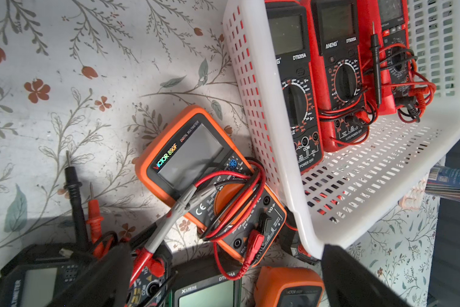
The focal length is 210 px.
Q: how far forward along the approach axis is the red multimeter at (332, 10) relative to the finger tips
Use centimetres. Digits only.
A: 22.3
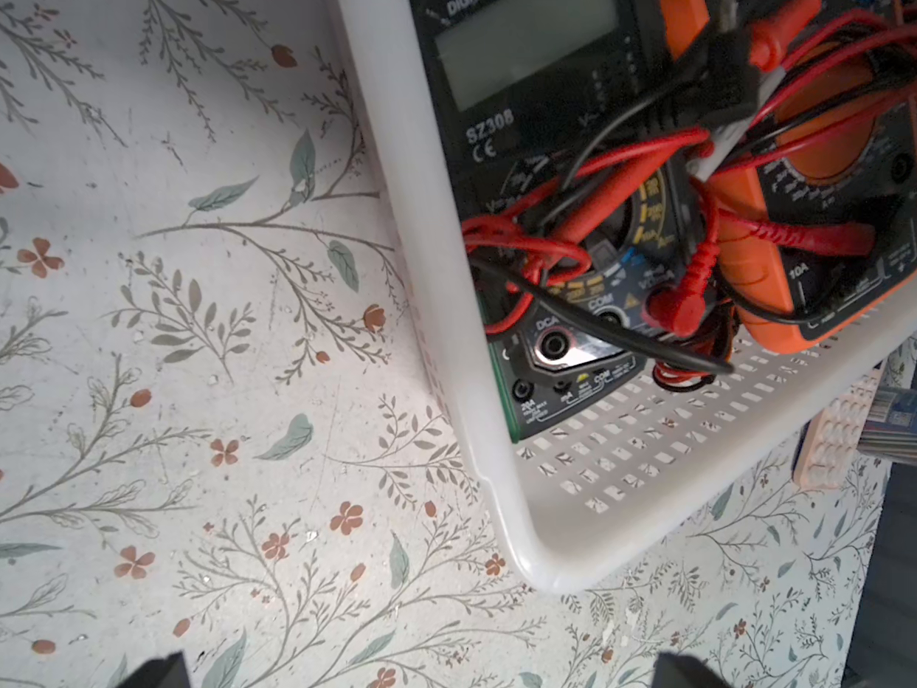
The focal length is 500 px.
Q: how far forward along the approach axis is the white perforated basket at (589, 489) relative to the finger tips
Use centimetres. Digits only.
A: 11.3
